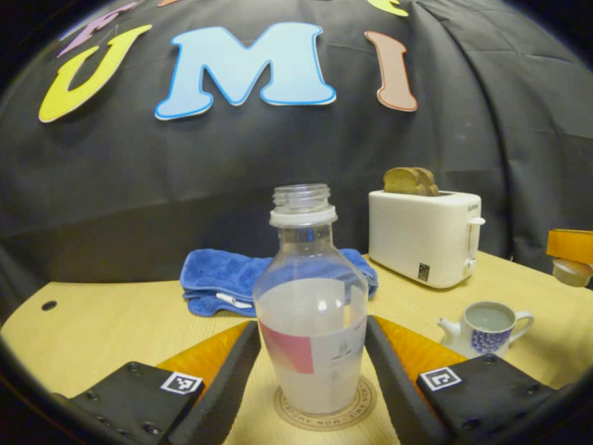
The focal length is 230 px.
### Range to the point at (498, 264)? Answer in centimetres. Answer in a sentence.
The point at (498, 264) has a depth from the camera of 36 cm.

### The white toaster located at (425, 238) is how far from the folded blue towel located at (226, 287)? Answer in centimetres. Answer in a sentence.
Going straight from the folded blue towel located at (226, 287) to the white toaster located at (425, 238) covers 33 cm.

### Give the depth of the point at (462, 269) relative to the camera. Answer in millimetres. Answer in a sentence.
The camera sees the point at (462, 269) at a depth of 312 mm.

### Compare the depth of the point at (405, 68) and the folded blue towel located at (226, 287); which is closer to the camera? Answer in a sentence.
Comparing the point at (405, 68) with the folded blue towel located at (226, 287), the nearer to the camera is the folded blue towel located at (226, 287).

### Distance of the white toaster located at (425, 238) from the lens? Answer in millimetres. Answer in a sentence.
The white toaster located at (425, 238) sits 336 mm from the camera.

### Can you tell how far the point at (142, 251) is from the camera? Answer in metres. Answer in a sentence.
The z-distance from the camera to the point at (142, 251) is 0.42 m.

